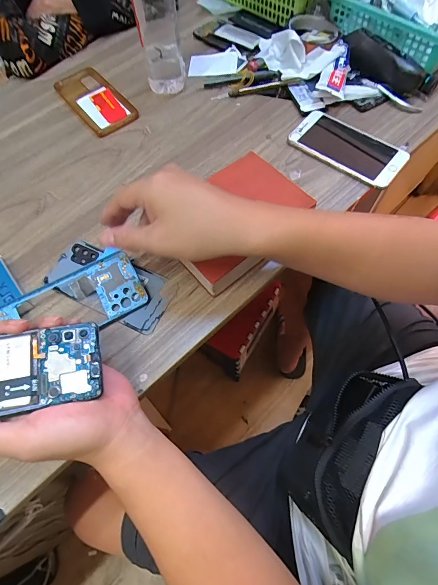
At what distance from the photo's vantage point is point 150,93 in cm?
53.5

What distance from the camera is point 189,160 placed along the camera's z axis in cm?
46.2

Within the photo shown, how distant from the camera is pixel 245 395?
3.387ft

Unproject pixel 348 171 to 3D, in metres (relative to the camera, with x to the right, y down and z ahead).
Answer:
(0.173, -0.161, 0.430)

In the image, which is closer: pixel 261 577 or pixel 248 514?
pixel 261 577

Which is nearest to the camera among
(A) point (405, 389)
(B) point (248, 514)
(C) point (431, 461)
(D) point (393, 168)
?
(C) point (431, 461)

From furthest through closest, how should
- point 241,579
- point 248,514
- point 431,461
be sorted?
point 248,514, point 431,461, point 241,579

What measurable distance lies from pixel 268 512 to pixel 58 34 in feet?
2.672

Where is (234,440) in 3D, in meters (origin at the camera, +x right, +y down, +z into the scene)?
(0.048, 0.448, 0.979)

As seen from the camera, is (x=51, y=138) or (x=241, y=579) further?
(x=51, y=138)

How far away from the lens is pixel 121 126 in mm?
503

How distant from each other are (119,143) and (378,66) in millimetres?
409

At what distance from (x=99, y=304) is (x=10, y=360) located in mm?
117

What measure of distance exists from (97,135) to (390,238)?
1.455 ft

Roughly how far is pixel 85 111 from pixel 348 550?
2.241 ft

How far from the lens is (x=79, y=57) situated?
0.586 meters

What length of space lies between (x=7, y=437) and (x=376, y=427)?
1.090ft

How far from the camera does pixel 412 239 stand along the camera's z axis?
0.321 meters

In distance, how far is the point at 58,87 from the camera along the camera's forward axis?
1.781 ft

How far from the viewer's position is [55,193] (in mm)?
454

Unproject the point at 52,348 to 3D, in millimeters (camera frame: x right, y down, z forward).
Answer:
(-147, 49, 283)

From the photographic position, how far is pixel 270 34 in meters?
0.553
